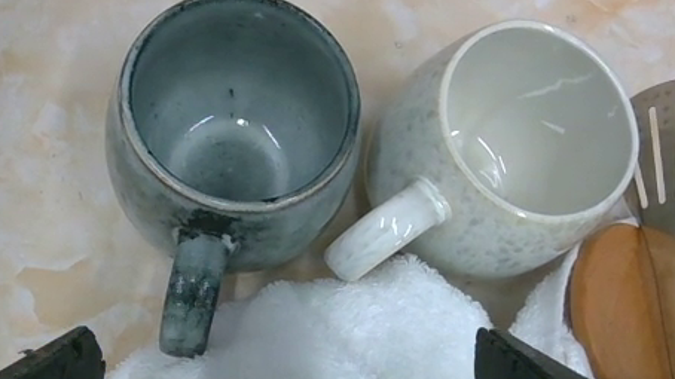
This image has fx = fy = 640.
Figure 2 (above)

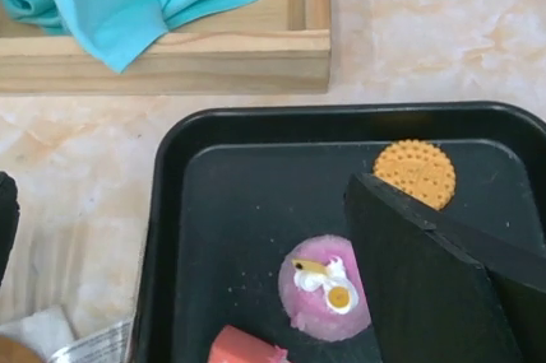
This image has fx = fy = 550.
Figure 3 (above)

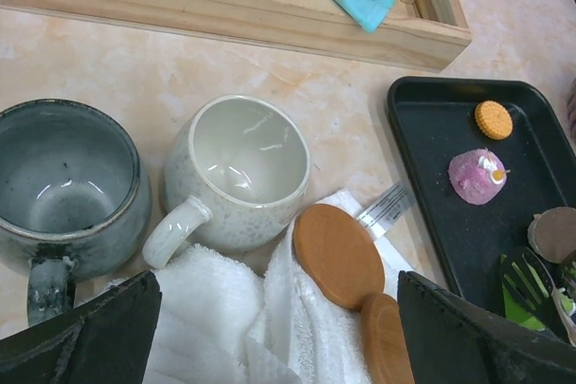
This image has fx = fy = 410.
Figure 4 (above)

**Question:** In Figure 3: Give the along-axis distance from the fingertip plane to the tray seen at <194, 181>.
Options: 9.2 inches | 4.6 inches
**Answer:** 4.6 inches

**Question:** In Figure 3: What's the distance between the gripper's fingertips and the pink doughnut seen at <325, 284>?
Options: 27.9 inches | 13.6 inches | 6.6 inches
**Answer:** 6.6 inches

